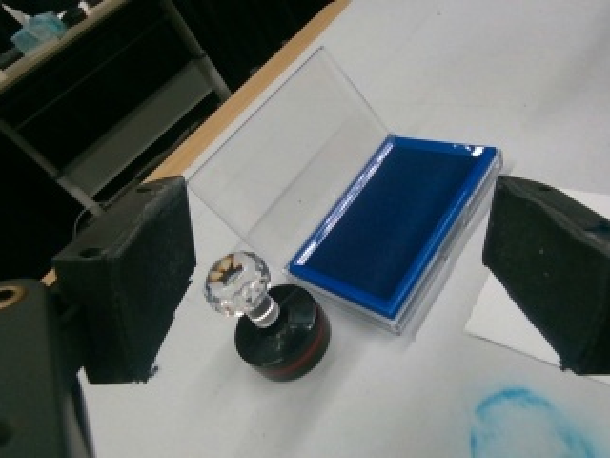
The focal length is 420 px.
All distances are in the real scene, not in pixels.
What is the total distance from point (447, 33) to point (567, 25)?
0.111 meters

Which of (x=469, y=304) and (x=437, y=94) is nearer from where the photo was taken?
(x=469, y=304)

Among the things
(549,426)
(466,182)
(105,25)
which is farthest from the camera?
(105,25)

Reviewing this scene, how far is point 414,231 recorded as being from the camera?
0.246 meters

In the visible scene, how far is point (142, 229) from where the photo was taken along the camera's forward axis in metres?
0.082

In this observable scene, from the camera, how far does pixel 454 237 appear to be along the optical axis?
242mm

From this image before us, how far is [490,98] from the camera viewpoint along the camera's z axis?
319 mm

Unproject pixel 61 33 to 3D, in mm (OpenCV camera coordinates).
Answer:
(-655, -528, 1133)

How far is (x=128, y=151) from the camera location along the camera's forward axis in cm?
168.1

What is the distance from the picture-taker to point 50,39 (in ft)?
3.642

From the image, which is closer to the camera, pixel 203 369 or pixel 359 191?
pixel 203 369

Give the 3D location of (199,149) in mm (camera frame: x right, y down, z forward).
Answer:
(-128, -96, 508)

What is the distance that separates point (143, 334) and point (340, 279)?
174mm

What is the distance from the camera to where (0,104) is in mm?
1010

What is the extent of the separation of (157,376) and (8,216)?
1539mm

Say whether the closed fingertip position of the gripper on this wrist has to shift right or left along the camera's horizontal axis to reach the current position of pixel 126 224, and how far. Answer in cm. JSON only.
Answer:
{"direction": "left", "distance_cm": 4.3}

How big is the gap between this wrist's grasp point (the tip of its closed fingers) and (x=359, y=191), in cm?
18.6

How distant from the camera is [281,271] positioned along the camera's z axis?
0.292 meters

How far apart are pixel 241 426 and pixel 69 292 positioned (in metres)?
0.184

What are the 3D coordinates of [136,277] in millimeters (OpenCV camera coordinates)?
(-31, 9, 78)

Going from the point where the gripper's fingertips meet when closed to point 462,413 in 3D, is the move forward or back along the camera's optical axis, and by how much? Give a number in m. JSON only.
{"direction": "forward", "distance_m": 0.078}

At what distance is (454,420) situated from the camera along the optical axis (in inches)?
7.25

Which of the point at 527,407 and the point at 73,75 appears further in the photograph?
the point at 73,75

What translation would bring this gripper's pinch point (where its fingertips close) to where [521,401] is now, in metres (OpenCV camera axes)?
(0.087, 0.080, 0.070)

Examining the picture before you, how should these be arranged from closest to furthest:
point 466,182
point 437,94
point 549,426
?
point 549,426
point 466,182
point 437,94

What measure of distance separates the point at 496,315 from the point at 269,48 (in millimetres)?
2426

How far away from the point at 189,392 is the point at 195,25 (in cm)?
213.1
